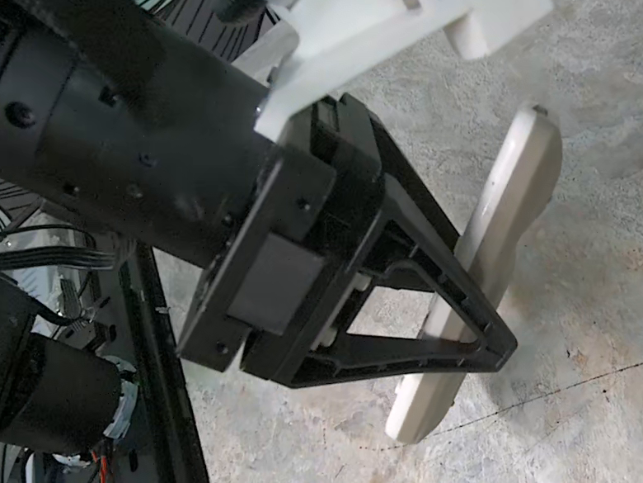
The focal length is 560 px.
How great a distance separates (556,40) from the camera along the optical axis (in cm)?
36.4

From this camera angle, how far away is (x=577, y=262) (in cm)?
27.5

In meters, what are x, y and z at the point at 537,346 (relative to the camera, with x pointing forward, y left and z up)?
(0.267, -0.110, -0.050)

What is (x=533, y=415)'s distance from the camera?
25.1 centimetres

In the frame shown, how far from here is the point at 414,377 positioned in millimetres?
206

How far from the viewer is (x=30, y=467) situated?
0.470 meters

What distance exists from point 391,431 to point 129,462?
0.780 feet

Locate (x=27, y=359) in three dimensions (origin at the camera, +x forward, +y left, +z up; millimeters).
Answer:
(390, 160, -68)

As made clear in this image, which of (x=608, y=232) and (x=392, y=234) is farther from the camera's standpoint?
(x=608, y=232)

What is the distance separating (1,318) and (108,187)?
238 mm

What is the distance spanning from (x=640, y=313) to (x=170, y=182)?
0.206 metres

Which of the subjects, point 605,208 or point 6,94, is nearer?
point 6,94

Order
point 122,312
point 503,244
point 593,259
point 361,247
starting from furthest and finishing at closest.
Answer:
point 122,312
point 593,259
point 503,244
point 361,247

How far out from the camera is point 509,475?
24.5 cm

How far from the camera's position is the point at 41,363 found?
0.393 m

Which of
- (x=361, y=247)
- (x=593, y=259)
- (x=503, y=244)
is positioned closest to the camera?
(x=361, y=247)

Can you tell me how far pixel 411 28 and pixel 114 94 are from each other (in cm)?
7.7

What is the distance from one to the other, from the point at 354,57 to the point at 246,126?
3.7cm

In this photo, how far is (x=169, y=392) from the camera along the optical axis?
42.6 centimetres

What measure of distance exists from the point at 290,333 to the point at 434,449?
0.484 feet

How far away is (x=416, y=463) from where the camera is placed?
0.919ft

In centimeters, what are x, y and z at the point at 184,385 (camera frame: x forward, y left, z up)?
(43.0, 8.8, -9.6)

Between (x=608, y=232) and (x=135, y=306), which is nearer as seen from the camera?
(x=608, y=232)
